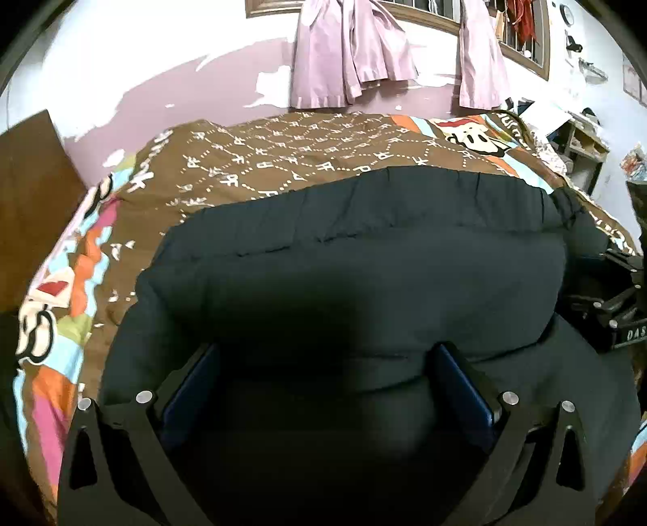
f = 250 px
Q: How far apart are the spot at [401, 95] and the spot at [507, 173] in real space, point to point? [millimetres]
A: Roughly 722 mm.
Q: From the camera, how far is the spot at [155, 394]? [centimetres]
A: 6.4 cm from the camera.
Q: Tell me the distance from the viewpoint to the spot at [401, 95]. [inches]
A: It's about 31.8 in away.
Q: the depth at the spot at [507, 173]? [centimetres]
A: 34.6 cm, roughly.
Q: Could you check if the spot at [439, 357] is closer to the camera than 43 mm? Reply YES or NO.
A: NO
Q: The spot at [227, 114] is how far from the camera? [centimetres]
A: About 72.3 cm.
